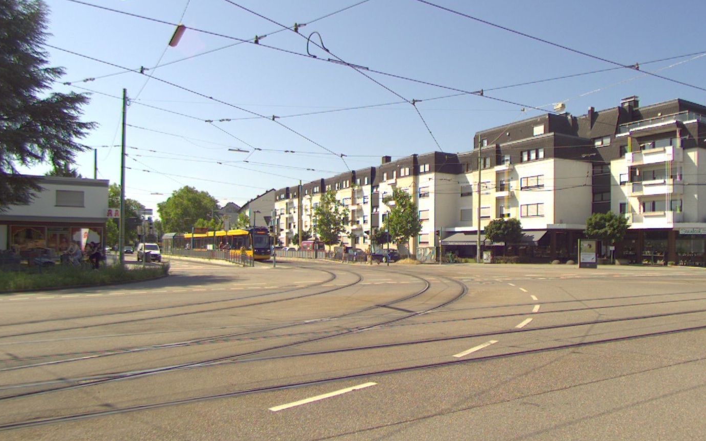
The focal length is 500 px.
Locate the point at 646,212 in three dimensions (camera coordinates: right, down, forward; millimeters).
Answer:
(26732, -665, 46193)

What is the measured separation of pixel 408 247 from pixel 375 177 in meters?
12.6

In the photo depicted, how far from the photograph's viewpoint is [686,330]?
928 centimetres

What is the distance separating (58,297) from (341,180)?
64.5 m

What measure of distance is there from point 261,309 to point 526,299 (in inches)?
304

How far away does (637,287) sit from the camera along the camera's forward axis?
18.2 meters

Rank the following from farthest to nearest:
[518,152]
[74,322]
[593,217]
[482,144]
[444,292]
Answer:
[482,144]
[518,152]
[593,217]
[444,292]
[74,322]

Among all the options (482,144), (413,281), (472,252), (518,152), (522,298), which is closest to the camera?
(522,298)

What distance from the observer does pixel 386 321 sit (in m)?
9.99

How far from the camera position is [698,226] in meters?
44.1

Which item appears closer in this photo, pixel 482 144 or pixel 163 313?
pixel 163 313

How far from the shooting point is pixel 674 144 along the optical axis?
148ft

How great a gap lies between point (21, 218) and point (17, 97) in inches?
822

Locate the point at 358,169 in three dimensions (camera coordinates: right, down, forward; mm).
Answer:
(721, -7193, 74570)

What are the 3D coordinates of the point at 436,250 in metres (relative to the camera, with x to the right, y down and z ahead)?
(8.92, 3.08, 53.84)

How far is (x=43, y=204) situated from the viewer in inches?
1660

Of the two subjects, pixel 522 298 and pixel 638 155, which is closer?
pixel 522 298

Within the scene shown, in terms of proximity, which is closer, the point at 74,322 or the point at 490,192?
the point at 74,322

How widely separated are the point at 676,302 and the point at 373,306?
845cm

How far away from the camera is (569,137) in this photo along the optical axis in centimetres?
5186

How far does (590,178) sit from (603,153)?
274 centimetres

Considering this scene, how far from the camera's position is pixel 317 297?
14.2 meters

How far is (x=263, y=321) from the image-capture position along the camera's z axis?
394 inches
